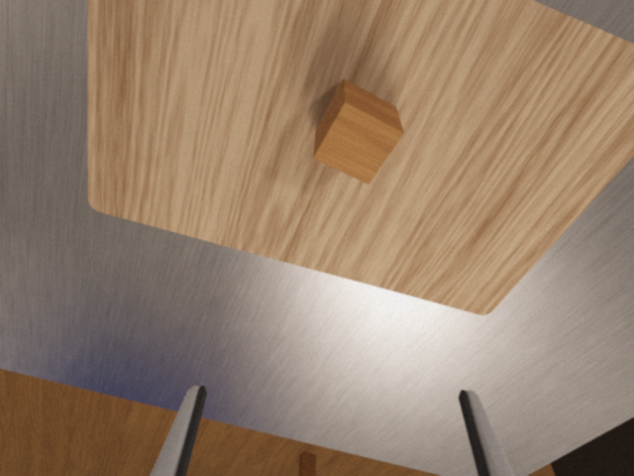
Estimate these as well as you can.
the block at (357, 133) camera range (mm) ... 300
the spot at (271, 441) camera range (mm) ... 2213
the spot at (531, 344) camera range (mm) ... 514
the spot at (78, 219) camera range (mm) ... 417
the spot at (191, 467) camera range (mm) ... 2439
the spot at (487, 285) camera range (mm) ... 454
